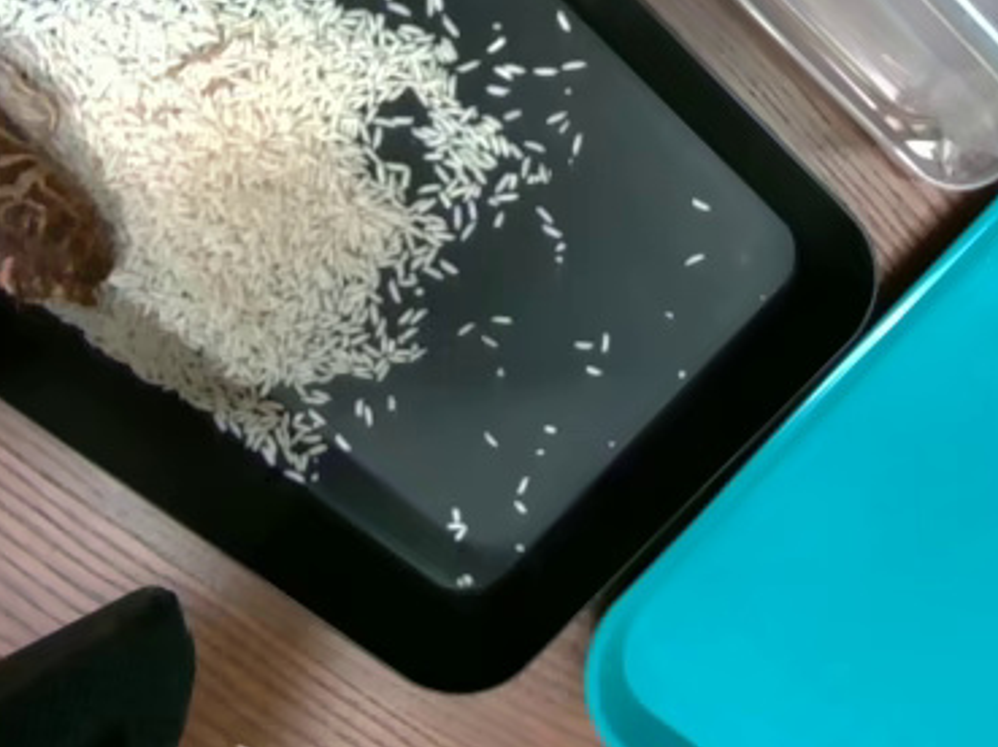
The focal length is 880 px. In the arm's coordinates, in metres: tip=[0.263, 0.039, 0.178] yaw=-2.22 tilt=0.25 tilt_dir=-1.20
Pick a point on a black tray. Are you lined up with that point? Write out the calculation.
Black tray: pixel (453, 607)
Going straight down, the gripper lands at: (533, 291)
Offset right in the picture ≈ -0.028 m
Offset up in the picture ≈ -0.108 m
Picture right, in the arm's axes = (cos(yaw), sin(yaw)) = (cos(-2.22), sin(-2.22)) = (-0.605, -0.797)
Picture up, in the arm's axes = (-sin(yaw), cos(yaw)) = (0.797, -0.605)
Move = offset right × picture right + offset up × picture up = -0.028 × (-0.605, -0.797) + (-0.108) × (0.797, -0.605) = (-0.069, 0.088) m
Target = tip + move = (0.263, 0.039) + (-0.069, 0.088) = (0.194, 0.127) m
Distance to move = √((-0.069)² + 0.088²) = 0.112 m
Lined up (within 0.02 m)? 0.112 ≥ 0.02, so no
